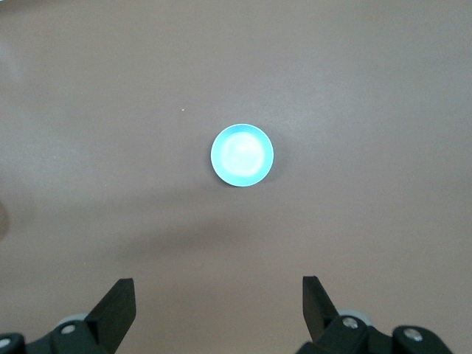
1. How far in front of the tool tip does the blue bowl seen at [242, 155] sit along the gripper's pointing direction, ignoring sideways offset?
a: 0.72 metres
b: 0.43 metres
c: 1.20 metres
d: 2.00 metres
b
2. Does aligning the hand with the blue bowl involve moving right?
a: Yes
b: No
a
3. What vertical offset, in the gripper frame, lies between the blue bowl and the gripper's approach axis?
a: down: 0.06 metres
b: up: 0.06 metres
b
